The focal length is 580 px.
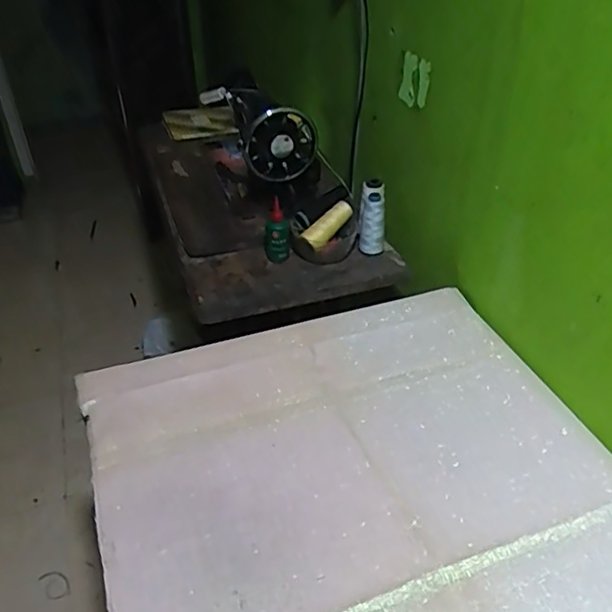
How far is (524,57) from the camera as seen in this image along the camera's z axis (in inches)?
29.97

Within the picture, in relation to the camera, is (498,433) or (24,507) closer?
(498,433)

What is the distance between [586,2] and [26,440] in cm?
178.8

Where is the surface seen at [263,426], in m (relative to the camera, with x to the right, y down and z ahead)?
(-0.056, 0.158, 0.769)

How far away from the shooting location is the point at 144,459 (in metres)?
0.74

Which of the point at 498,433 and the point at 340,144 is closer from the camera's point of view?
the point at 498,433

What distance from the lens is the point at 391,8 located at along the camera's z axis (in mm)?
1069

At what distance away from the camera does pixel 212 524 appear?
0.65 meters

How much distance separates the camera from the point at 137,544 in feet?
2.07

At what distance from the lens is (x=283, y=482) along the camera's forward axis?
0.69 m

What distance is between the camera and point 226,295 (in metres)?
1.01

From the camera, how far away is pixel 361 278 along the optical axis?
1065 millimetres

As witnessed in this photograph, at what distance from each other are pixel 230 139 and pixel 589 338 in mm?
1021

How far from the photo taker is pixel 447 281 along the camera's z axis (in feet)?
3.35

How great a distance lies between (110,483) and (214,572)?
181 millimetres

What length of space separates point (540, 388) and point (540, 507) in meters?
0.20

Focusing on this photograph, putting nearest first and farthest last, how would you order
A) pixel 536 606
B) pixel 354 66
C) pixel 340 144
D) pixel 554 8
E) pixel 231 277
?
pixel 536 606, pixel 554 8, pixel 231 277, pixel 354 66, pixel 340 144

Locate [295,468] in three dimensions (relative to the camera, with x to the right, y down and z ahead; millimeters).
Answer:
(-13, 198, 710)

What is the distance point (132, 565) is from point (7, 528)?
1.09 m

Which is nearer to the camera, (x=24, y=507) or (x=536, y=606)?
(x=536, y=606)

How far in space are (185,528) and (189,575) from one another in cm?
5.5

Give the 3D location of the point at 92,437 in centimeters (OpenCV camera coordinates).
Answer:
(-27.4, 16.9, 75.1)

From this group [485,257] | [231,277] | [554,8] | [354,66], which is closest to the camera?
[554,8]
